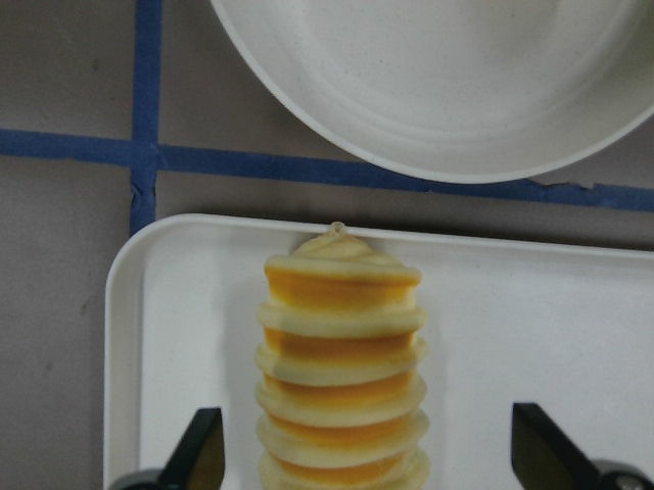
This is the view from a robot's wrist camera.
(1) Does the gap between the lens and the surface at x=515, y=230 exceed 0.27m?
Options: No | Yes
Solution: No
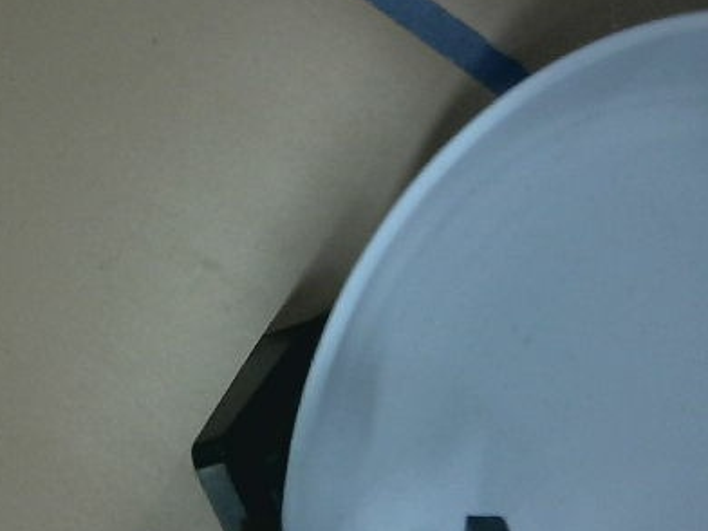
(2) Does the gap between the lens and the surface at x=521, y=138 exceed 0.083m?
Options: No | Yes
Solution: Yes
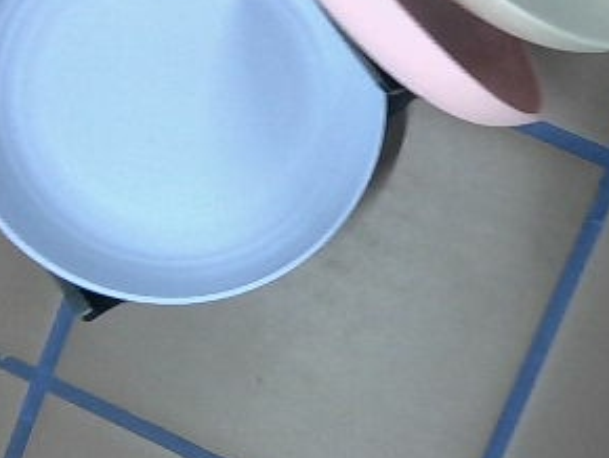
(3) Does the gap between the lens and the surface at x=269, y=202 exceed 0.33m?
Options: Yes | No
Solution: Yes
